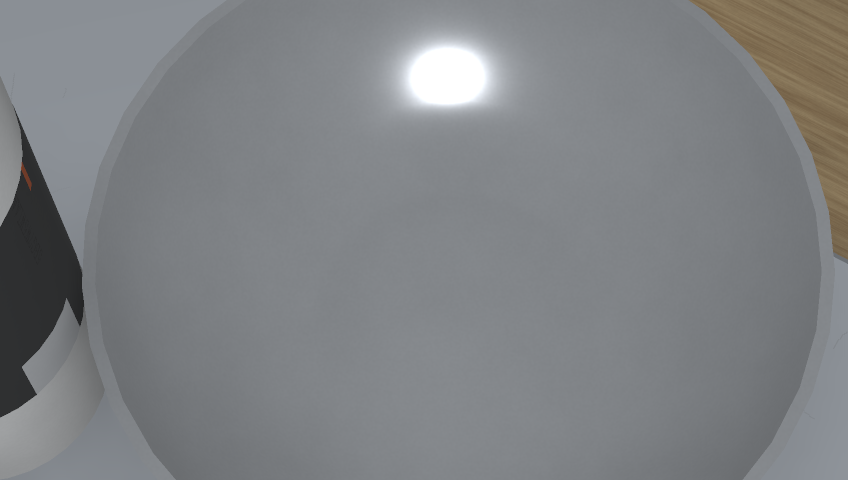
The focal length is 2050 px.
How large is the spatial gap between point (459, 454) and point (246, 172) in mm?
87

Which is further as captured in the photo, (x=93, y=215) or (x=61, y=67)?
(x=61, y=67)

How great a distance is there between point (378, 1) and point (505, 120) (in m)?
0.04

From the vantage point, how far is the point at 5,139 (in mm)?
385

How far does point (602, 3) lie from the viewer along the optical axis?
1.638 feet

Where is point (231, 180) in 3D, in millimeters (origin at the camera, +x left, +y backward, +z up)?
(47, -504, 15)

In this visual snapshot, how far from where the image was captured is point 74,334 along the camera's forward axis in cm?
46.2

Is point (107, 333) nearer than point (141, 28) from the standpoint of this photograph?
Yes

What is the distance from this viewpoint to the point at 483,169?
51.9 cm

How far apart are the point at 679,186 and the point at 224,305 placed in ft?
0.38

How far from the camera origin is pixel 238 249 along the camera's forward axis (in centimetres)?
50.4

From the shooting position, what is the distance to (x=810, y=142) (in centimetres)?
56.7

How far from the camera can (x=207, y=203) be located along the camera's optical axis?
49.9cm

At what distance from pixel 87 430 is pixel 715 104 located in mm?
171

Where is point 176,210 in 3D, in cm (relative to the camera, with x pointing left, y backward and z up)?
(5.9, -49.2, 0.7)

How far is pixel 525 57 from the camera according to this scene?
513mm

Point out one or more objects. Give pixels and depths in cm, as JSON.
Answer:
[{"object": "bowl", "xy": [458, 247], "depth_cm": 51.2}]

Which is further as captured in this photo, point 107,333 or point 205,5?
point 205,5
